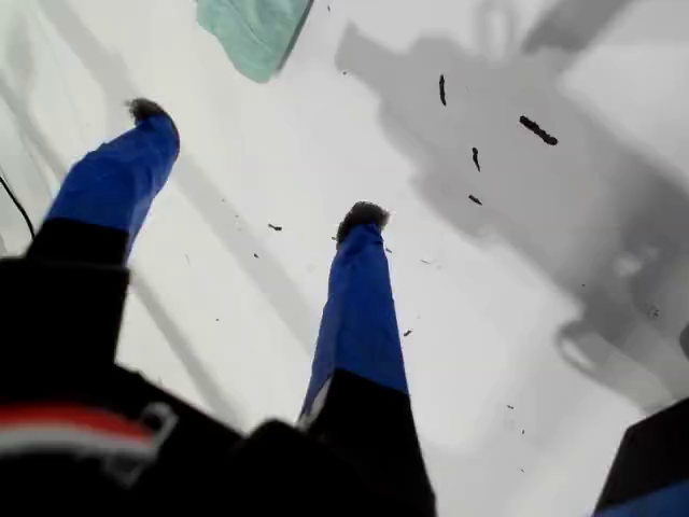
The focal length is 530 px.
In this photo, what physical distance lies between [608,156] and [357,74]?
0.091 m

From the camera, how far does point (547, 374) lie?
196 mm

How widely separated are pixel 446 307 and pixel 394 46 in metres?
0.100

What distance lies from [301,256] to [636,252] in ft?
0.477

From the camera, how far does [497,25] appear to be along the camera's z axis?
0.522ft

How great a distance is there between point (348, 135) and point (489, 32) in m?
0.066

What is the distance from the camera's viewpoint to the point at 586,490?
0.205m

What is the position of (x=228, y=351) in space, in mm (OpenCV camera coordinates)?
(-73, 60, 345)

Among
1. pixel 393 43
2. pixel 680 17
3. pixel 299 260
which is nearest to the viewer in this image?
pixel 680 17

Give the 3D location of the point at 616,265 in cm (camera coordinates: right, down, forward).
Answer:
(8.6, 0.2, 16.6)

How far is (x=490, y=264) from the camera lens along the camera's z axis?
0.192 m

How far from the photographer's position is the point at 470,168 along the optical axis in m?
0.182

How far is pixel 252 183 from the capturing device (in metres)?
0.264

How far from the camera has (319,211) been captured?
237 millimetres

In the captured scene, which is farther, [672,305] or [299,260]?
[299,260]

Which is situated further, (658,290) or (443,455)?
(443,455)

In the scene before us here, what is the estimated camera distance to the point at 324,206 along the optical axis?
23.3 cm

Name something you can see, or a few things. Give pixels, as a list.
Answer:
- tshirt (253, 32)
